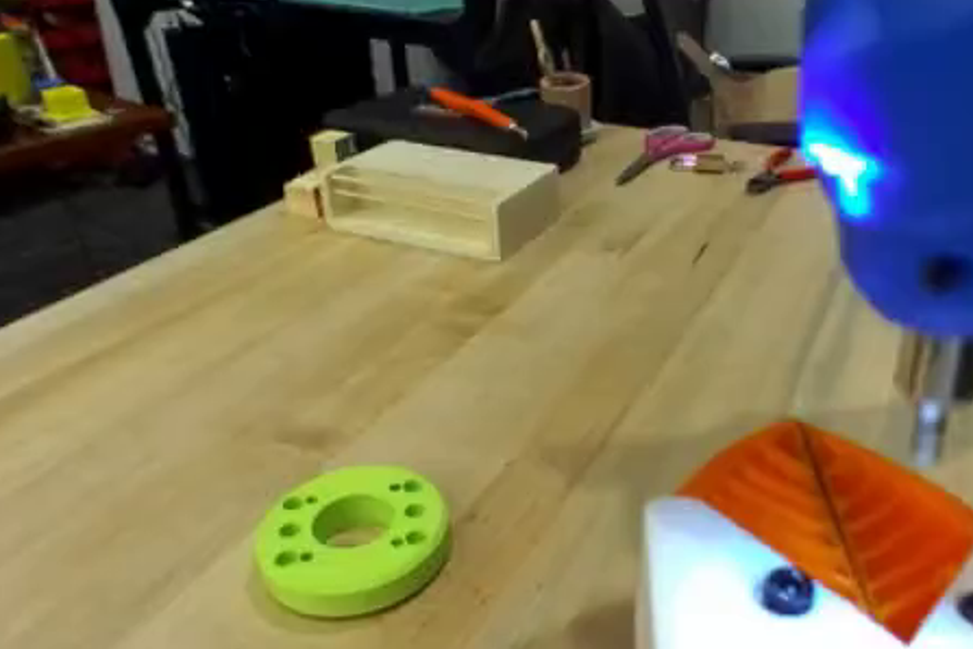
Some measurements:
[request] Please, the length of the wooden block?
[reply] 215 millimeters end to end.
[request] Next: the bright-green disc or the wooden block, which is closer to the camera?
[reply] The closer one is the bright-green disc.
